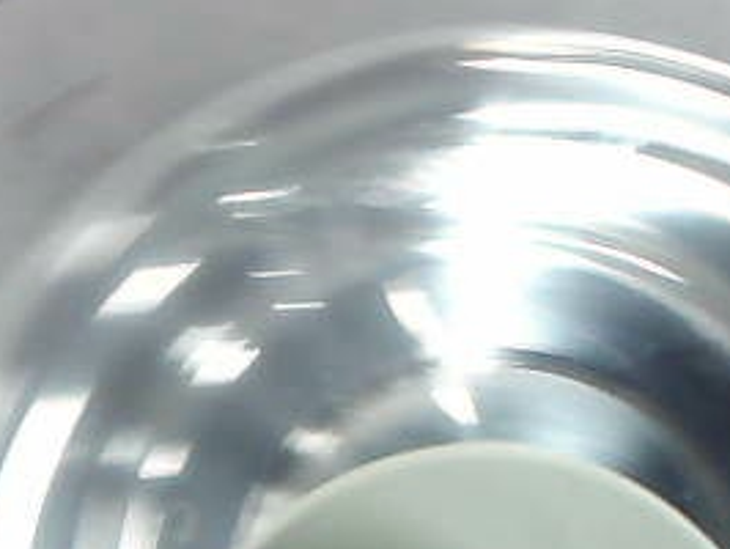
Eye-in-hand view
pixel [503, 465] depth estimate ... 5 inches
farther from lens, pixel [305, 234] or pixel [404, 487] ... pixel [305, 234]
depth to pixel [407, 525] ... 5 inches
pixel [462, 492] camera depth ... 5 inches
